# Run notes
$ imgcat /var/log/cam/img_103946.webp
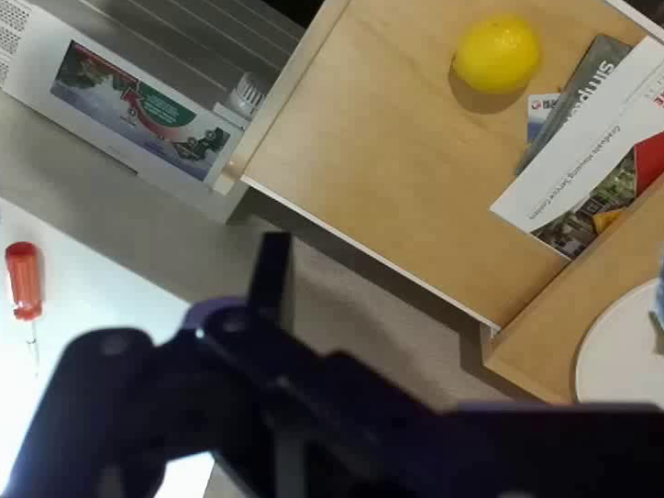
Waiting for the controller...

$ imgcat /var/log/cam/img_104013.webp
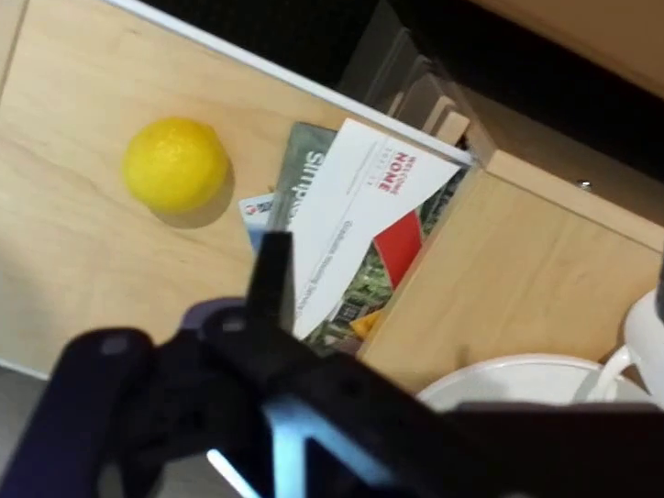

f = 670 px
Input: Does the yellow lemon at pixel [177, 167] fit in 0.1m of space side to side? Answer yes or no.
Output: yes
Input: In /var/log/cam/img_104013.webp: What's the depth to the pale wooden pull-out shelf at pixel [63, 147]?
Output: Depth: 0.510m.
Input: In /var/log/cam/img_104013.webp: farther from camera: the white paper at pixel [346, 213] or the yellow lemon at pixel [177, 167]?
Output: Looks like the white paper.
